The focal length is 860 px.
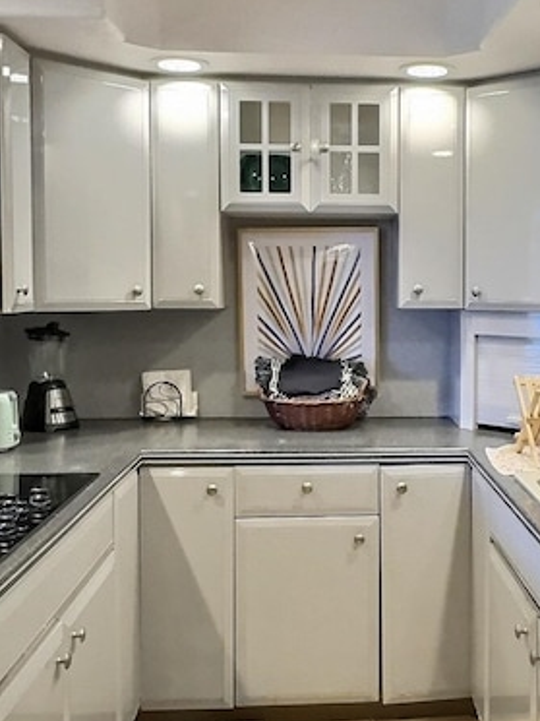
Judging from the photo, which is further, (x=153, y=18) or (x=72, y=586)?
(x=153, y=18)

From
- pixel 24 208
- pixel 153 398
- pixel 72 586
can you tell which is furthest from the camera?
pixel 153 398

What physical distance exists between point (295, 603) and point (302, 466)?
439mm

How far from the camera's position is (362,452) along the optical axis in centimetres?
273

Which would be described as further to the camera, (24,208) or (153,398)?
(153,398)

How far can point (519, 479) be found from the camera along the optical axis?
217 cm

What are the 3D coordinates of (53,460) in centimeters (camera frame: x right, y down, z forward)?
(-62, 29, 269)

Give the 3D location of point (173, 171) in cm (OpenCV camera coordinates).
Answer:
(-32, -65, 298)

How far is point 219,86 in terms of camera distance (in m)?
2.97

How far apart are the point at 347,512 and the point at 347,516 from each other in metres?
0.01

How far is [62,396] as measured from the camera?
126 inches

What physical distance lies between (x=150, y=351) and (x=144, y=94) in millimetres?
956

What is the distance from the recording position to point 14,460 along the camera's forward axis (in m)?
2.71

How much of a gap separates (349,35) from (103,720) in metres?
2.13

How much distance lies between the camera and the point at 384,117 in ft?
9.61

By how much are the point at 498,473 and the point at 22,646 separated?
1228mm

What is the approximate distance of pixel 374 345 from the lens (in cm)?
327

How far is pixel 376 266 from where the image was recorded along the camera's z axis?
3.24m

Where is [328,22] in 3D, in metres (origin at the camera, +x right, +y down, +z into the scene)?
(0.19, -1.10, 2.75)

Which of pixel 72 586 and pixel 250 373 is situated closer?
pixel 72 586

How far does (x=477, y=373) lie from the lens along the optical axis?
10.0ft

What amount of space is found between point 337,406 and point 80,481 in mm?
1015

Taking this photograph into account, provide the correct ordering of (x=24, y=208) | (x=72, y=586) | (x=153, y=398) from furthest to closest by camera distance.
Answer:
(x=153, y=398)
(x=24, y=208)
(x=72, y=586)
